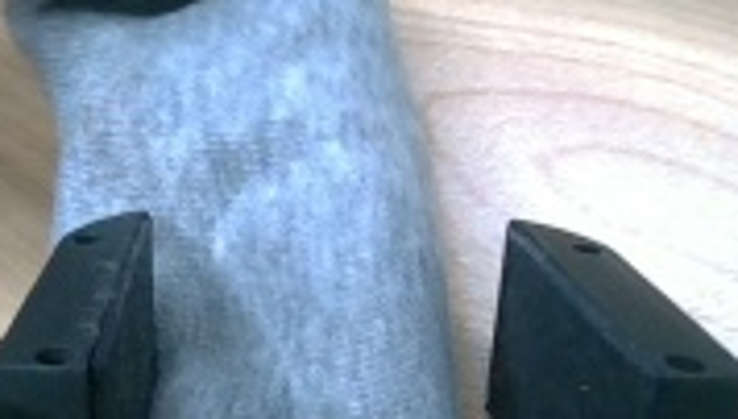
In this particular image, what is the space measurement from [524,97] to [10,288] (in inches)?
3.39

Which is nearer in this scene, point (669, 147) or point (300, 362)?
point (300, 362)

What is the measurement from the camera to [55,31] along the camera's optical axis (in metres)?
0.120

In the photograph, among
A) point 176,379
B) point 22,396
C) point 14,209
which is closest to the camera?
point 22,396

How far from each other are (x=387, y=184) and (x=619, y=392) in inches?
1.22

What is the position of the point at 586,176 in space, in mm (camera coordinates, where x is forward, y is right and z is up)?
(127, 29, 4)

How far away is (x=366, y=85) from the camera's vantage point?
9.7 centimetres

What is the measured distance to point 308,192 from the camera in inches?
3.52

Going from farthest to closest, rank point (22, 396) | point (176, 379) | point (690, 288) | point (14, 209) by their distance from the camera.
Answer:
1. point (14, 209)
2. point (690, 288)
3. point (176, 379)
4. point (22, 396)

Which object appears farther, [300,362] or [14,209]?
[14,209]

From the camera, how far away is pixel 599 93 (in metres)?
0.133

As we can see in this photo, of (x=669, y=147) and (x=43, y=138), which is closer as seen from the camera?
(x=669, y=147)

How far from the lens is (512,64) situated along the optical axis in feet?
0.460

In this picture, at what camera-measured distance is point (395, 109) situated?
98mm

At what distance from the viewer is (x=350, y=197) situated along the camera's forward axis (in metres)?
0.089

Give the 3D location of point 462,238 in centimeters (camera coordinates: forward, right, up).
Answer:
(12.6, 1.2, -0.4)

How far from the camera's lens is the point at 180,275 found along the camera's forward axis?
90mm

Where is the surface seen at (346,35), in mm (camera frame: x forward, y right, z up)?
(99, -3, 19)

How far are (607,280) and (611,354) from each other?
0.011 m

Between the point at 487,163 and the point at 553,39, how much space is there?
0.023 m

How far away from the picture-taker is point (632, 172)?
125 millimetres

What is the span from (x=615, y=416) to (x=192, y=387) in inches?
1.45
